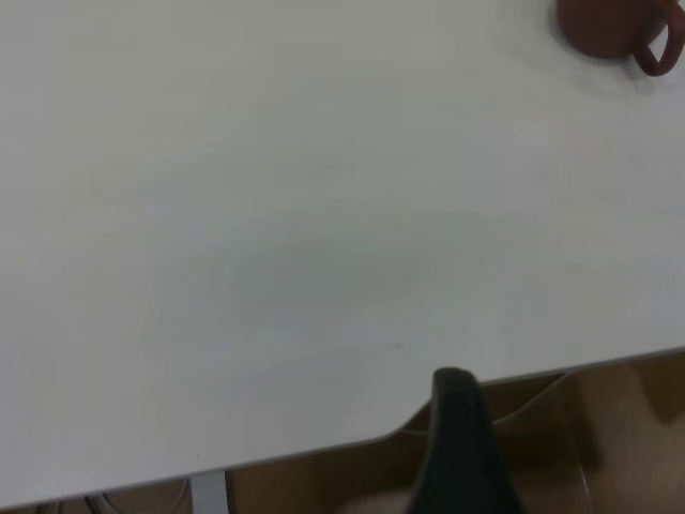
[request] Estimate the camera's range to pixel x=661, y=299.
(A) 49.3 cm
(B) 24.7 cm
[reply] (A) 49.3 cm
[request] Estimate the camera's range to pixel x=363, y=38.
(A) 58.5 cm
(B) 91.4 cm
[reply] (A) 58.5 cm
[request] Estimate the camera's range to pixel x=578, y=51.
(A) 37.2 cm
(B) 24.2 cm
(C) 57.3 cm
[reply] (C) 57.3 cm
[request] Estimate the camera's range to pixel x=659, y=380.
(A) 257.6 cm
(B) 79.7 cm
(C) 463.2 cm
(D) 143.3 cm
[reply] (D) 143.3 cm
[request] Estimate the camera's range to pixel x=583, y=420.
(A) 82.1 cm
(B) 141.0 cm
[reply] (B) 141.0 cm
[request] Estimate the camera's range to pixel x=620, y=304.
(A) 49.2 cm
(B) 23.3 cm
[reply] (A) 49.2 cm
